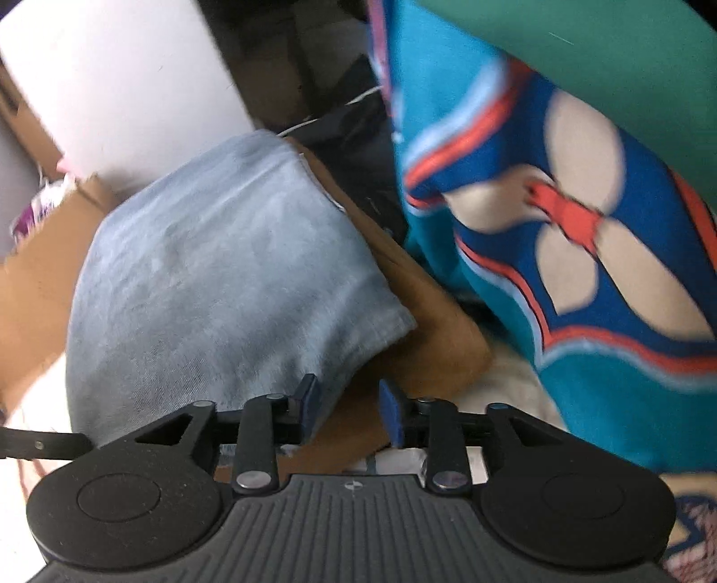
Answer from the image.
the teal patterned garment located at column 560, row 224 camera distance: 12 centimetres
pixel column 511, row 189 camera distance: 12 centimetres
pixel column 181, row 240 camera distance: 24 centimetres
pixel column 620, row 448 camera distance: 14 centimetres
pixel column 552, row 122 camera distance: 9 centimetres
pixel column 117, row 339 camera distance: 18 centimetres
